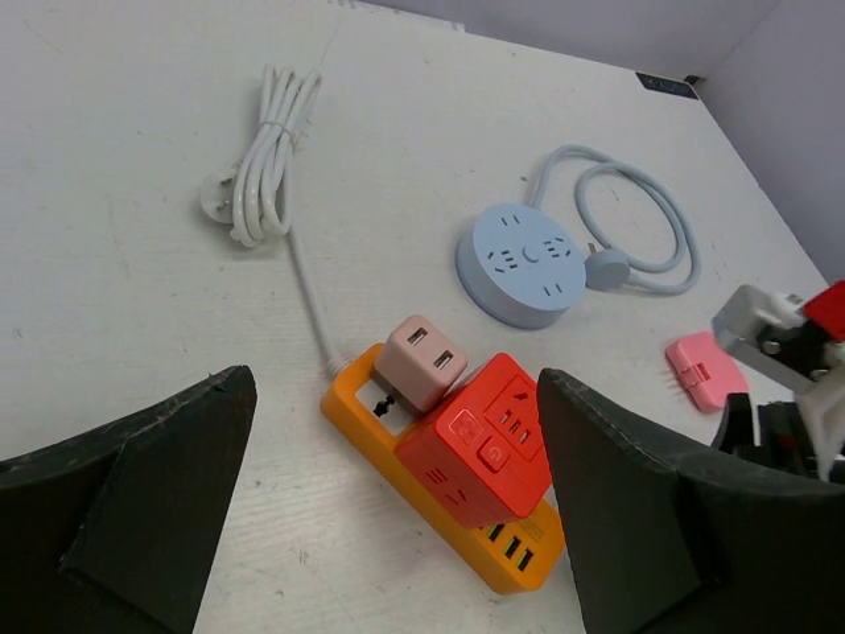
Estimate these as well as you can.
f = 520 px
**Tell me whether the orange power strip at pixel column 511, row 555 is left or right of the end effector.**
right

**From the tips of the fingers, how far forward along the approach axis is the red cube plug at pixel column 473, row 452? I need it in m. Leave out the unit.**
0.020

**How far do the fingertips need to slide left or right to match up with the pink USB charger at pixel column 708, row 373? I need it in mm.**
right: 249

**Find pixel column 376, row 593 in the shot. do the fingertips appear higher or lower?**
higher

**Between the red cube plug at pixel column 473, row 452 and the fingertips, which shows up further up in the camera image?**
the fingertips

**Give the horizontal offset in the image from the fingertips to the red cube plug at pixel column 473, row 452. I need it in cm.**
right: 3.2

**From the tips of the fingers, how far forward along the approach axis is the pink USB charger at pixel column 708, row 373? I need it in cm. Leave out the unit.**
15.7

